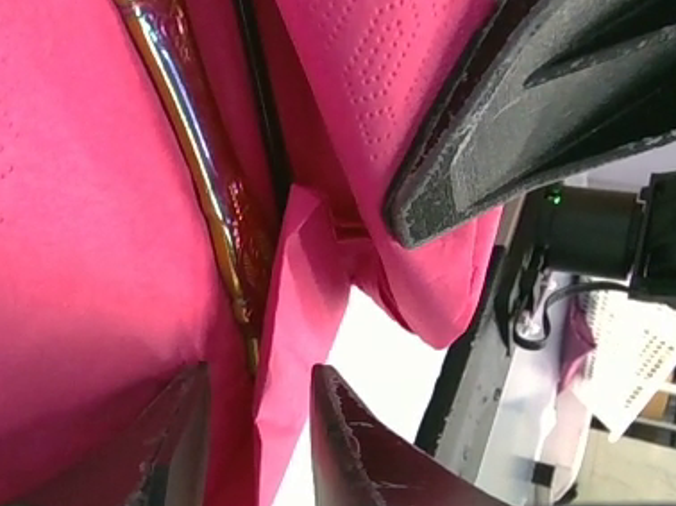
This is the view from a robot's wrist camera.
<question>230 millimetres: is the point at (x=412, y=294) farther than that from the camera?
A) Yes B) No</question>
<answer>B) No</answer>
<question>Camera-wise, the point at (x=13, y=176) or the point at (x=462, y=86), which is closer?
A) the point at (x=13, y=176) B) the point at (x=462, y=86)</question>
<answer>A) the point at (x=13, y=176)</answer>
<question>What's the camera depth reading for the point at (x=580, y=134)?
A) 94 millimetres B) 61 millimetres C) 145 millimetres</question>
<answer>C) 145 millimetres</answer>
